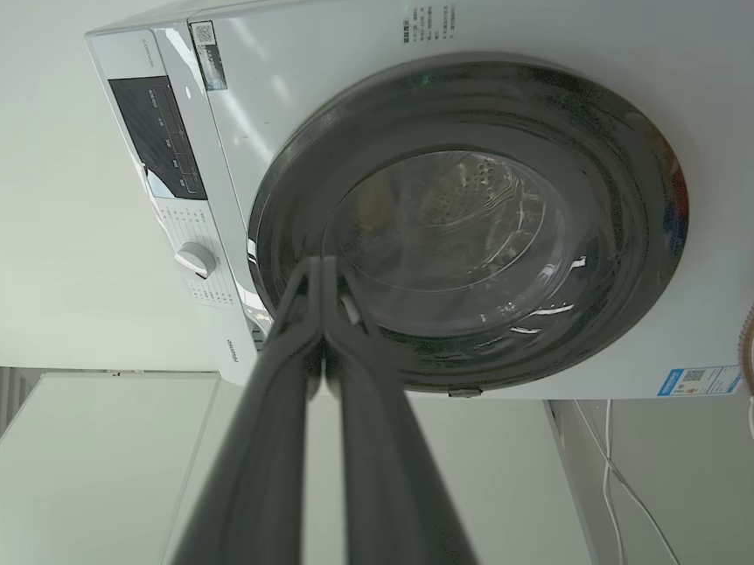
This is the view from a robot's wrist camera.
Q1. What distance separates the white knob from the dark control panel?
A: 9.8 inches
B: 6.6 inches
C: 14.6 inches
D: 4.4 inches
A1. B

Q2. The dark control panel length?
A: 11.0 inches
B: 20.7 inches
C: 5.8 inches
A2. C

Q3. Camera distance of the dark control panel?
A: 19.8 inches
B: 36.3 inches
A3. A

